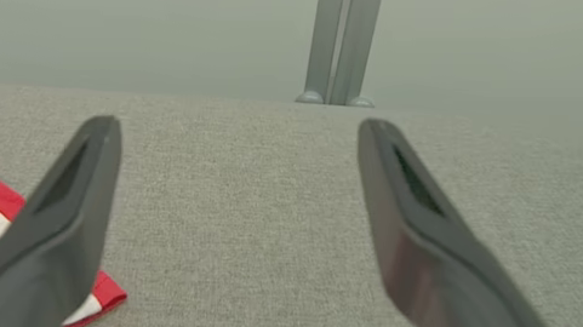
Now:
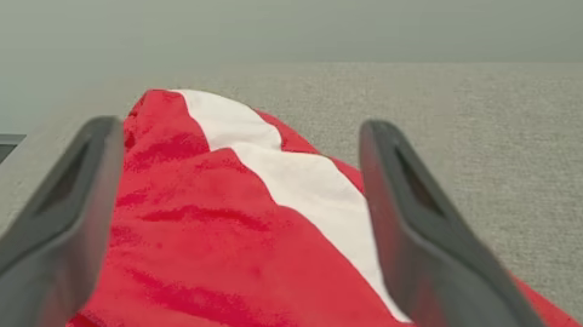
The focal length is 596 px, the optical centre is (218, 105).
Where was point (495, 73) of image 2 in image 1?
[149, 100]
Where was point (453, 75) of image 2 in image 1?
[114, 100]
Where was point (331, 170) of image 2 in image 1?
out of view
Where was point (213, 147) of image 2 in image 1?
out of view
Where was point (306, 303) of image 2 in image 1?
out of view
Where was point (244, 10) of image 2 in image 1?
out of view
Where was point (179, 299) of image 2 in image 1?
out of view
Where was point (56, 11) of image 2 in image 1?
out of view
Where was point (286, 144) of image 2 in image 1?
out of view
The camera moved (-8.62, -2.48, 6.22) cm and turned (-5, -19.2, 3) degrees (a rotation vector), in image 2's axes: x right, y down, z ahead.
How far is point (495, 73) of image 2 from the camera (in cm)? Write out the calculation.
Match in image 1: (149, 100)
Lens distortion: small
With the camera's turn undone = (149, 100) rotated by (5, 19.2, -3) degrees = (350, 45)
Disparity in x = 350 - 495 = -145 px
Pixels from centre = 350 - 218 = 132 px
Depth = (focal length * move right - pixels from centre * move ahead) / disparity = (596 * (-8.62) - 132 * 6.22) / (-145) = (-5137.52 - 821.04) / (-145) = -5958.56 / (-145) = 41.1 cm
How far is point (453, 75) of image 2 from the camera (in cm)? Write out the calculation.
Match in image 1: (114, 100)
Lens distortion: small
With the camera's turn undone = (114, 100) rotated by (5, 19.2, -3) degrees = (314, 48)
Disparity in x = 314 - 453 = -139 px
Pixels from centre = 314 - 218 = 96 px
Depth = (focal length * move right - pixels from centre * move ahead) / disparity = (596 * (-8.62) - 96 * 6.22) / (-139) = (-5137.52 - 597.12) / (-139) = -5734.64 / (-139) = 41.3 cm
